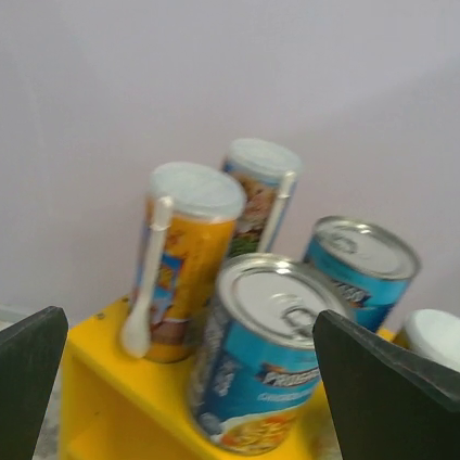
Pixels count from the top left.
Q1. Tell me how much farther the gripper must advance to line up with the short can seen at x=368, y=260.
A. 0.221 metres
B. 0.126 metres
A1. B. 0.126 metres

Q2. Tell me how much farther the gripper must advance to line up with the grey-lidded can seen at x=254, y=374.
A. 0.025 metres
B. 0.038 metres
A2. A. 0.025 metres

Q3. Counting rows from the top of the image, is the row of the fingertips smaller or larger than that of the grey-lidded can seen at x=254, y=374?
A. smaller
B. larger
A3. A. smaller

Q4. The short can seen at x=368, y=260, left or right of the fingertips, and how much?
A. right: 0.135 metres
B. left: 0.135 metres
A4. A. right: 0.135 metres

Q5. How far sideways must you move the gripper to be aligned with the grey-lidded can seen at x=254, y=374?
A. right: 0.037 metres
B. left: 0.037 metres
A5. A. right: 0.037 metres

